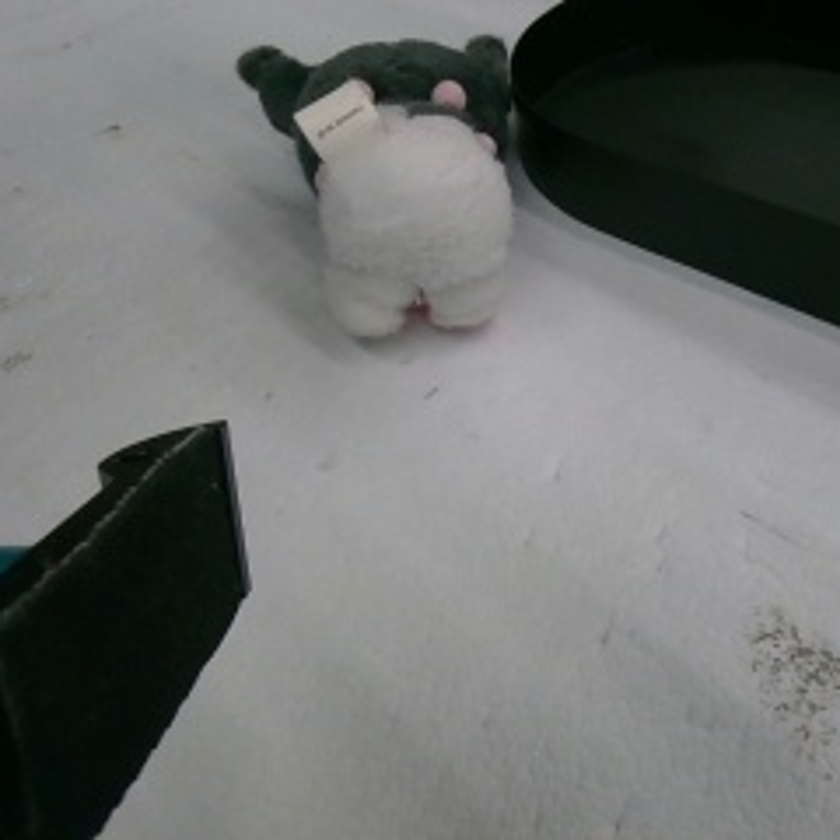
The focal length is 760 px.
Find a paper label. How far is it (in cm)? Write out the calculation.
Pixel: (337, 120)
Opposite edges: (308, 142), (371, 104)
Apparent size = √((371 - 308)² + (142 - 104)²) = 74 px
True size ≈ 1.7 cm
Distance from the camera = focal length × true size / apparent size = 760 × 1.7 / 74 = 17.5 cm
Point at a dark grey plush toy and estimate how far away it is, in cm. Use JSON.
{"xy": [404, 68], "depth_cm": 21.3}
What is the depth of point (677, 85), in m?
0.301
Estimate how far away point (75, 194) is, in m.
0.286
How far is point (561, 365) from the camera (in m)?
0.203
